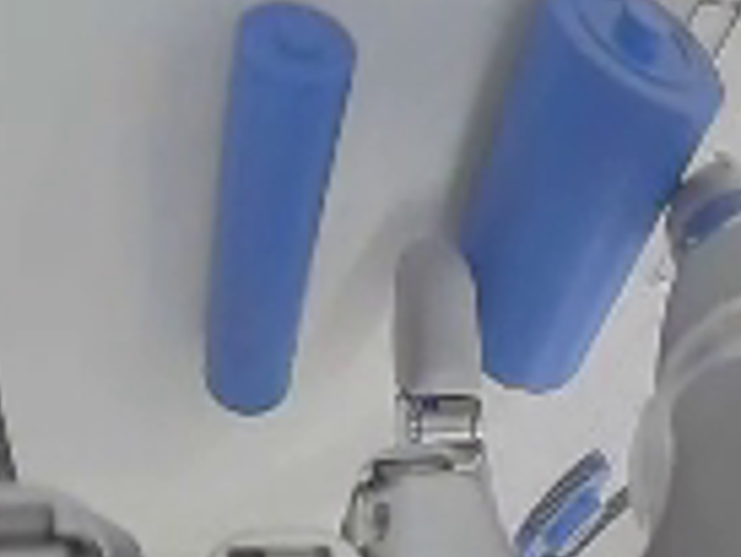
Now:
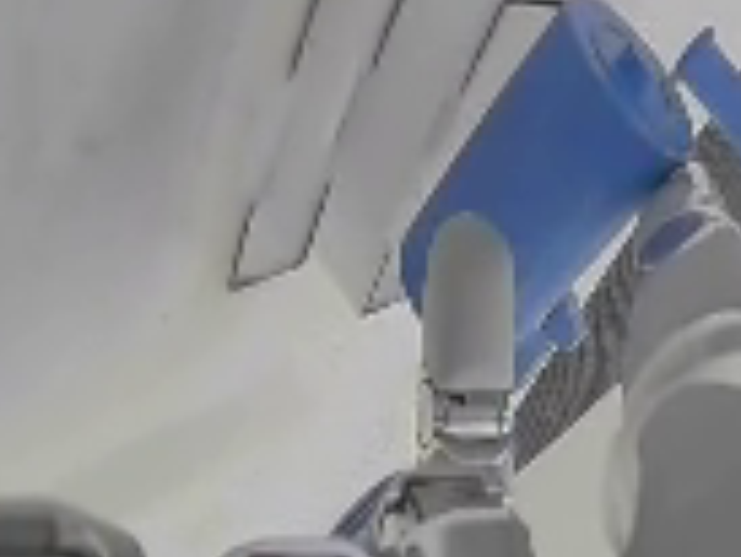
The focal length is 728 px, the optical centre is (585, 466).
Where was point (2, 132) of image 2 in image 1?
[446, 100]
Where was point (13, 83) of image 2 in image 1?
[463, 62]
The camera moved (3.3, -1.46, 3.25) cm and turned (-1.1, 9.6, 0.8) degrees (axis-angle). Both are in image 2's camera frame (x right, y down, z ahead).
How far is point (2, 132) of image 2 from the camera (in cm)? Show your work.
Same point in image 1: (446, 100)
Lens distortion: too large to triangulate
Depth by eye: about 7.1 cm
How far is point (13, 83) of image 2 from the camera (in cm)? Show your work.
Same point in image 1: (463, 62)
Lens distortion: too large to triangulate
Depth by eye: about 6.8 cm
